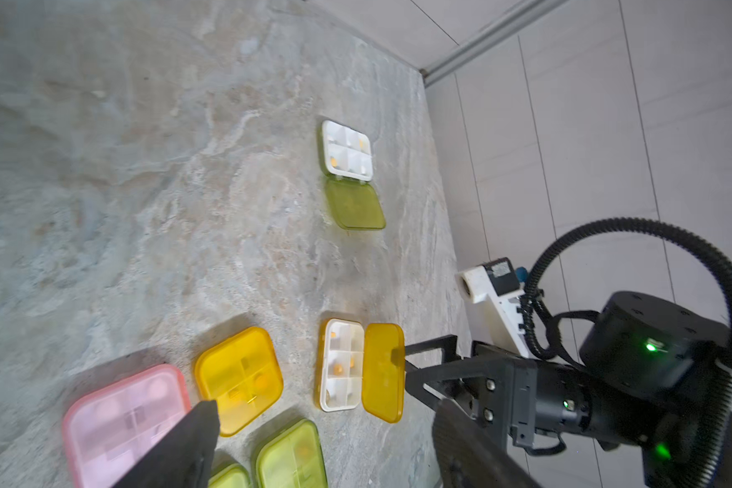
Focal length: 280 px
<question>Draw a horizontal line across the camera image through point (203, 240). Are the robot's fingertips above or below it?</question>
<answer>below</answer>
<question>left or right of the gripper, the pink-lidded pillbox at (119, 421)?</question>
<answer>left</answer>
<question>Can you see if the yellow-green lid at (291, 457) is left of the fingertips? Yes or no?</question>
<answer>yes</answer>
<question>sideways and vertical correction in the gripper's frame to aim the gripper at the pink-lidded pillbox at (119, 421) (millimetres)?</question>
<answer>left by 142 mm and down by 97 mm</answer>
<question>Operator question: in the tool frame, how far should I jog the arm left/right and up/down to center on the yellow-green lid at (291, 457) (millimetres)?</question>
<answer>left by 32 mm and down by 199 mm</answer>
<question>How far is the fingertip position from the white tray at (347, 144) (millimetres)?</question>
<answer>342 mm</answer>
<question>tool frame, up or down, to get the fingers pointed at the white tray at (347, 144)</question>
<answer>up</answer>
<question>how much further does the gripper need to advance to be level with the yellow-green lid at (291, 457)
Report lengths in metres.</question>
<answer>0.093 m</answer>
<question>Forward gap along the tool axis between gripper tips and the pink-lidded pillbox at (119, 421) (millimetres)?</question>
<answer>60 mm</answer>
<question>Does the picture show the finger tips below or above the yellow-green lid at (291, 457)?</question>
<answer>above</answer>
